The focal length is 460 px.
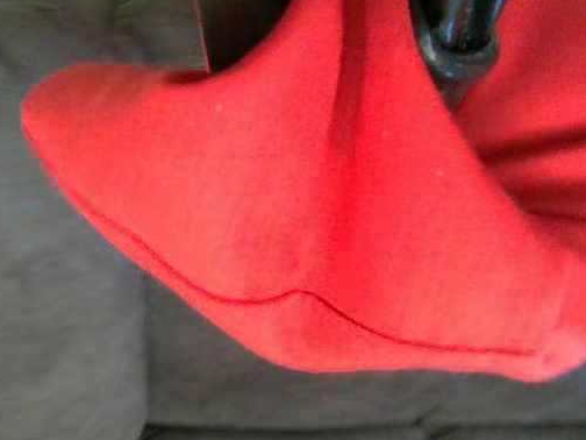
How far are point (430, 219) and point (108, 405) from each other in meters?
0.509

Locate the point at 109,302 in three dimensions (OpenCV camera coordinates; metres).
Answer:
(-0.155, 0.070, 0.399)

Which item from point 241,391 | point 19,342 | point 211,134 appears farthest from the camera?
point 241,391

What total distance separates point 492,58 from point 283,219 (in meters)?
0.036

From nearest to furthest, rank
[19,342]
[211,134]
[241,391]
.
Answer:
[211,134], [19,342], [241,391]

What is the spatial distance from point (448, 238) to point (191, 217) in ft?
0.121

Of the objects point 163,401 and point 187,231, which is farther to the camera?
point 163,401

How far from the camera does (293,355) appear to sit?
0.075 metres

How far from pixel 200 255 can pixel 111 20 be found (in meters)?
0.355

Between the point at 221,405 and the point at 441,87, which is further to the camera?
the point at 221,405

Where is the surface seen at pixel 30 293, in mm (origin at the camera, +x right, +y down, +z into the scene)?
(-181, 51, 326)

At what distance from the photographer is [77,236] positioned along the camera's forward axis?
32.6 centimetres

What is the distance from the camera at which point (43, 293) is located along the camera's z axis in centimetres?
33.3

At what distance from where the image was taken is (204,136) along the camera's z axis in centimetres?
6.0

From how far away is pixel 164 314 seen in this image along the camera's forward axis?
0.480 m

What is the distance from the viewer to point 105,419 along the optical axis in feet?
1.624

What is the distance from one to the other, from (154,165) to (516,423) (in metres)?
0.938

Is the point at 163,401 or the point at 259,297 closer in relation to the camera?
the point at 259,297

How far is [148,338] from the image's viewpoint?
510 mm

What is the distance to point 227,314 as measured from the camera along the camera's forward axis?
0.073 m

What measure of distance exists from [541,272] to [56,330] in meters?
0.377

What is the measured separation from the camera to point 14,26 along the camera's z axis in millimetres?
275

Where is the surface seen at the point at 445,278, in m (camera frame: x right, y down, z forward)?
(0.023, 0.009, 0.067)
